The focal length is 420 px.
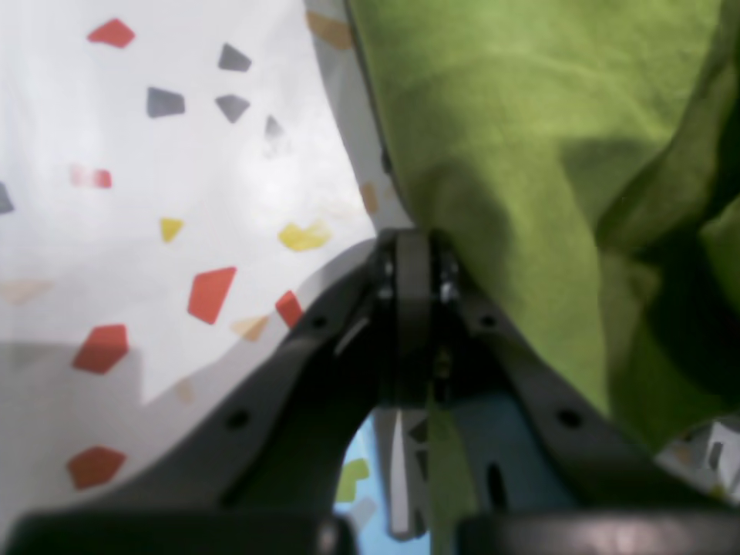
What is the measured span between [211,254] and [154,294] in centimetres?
1.5

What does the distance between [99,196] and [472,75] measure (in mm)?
90

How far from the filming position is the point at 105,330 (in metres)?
0.10

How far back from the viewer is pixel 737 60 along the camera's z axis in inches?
5.80

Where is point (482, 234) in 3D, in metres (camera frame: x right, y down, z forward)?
(0.030, -0.011, 0.107)

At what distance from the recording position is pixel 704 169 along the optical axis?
14.5cm

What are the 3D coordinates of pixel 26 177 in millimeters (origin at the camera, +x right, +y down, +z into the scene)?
(-68, -20, 89)

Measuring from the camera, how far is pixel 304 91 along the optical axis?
0.10 m

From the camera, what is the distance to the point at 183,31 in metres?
0.10

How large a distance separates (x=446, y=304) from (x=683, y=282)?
115 mm

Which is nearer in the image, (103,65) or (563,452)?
(563,452)

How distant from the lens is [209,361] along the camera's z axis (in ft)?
0.33

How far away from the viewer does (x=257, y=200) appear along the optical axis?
102mm

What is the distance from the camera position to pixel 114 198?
9.4cm

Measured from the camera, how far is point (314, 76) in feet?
0.34

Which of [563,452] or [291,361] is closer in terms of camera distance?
[563,452]

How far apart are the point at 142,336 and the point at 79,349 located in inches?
0.47

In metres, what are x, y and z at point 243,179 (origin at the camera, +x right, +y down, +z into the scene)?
(-0.029, -0.023, 0.101)

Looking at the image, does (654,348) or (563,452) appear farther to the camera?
(654,348)

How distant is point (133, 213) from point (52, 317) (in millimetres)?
27

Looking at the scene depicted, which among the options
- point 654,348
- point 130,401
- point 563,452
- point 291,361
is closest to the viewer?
point 563,452

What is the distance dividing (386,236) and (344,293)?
0.02 meters

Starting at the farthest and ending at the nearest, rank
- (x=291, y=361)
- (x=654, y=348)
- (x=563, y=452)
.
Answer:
(x=654, y=348) > (x=291, y=361) > (x=563, y=452)
